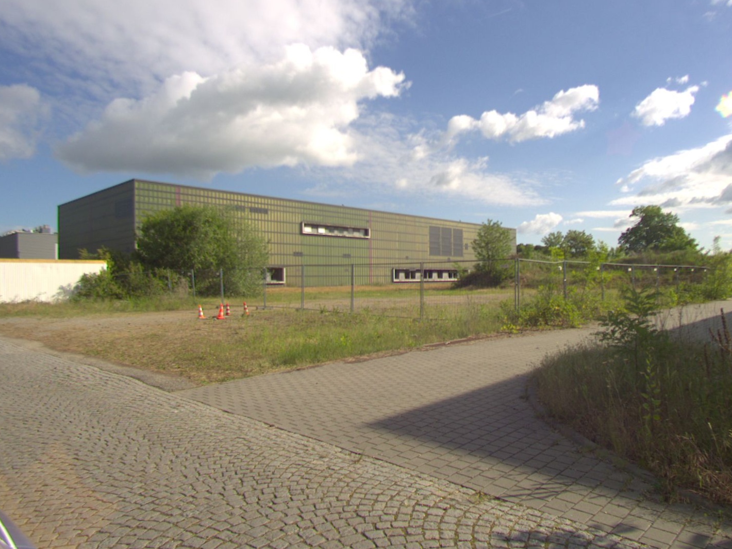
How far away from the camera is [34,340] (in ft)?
46.8

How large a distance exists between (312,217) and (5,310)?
37.3m

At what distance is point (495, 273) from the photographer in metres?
56.3

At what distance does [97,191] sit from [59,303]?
28.2 metres

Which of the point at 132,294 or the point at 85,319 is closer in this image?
the point at 85,319

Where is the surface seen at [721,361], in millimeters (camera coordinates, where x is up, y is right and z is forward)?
(-965, 4046, 5555)

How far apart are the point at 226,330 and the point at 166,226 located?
2338cm

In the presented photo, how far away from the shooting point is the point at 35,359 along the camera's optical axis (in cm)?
1047

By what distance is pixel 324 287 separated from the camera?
58.1m

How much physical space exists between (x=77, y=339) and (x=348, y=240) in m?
51.2

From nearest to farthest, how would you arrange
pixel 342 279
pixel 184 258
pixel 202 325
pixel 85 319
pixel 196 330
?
pixel 196 330
pixel 202 325
pixel 85 319
pixel 184 258
pixel 342 279

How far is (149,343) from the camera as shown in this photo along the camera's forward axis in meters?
13.2

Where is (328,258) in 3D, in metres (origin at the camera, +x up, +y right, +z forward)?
(1.88, -4.43, 62.62)

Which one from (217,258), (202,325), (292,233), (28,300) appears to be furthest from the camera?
(292,233)

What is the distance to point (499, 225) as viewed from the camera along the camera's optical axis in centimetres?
5974

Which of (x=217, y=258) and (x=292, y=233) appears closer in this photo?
(x=217, y=258)

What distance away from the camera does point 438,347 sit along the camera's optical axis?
33.8 feet

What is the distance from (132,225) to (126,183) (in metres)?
4.07

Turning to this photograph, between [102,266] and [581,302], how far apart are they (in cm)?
2767

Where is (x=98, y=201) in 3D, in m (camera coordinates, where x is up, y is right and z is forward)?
(7.12, -26.84, 54.11)

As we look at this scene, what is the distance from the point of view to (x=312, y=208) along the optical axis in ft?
201

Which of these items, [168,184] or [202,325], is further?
[168,184]

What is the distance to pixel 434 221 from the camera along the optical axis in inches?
3027
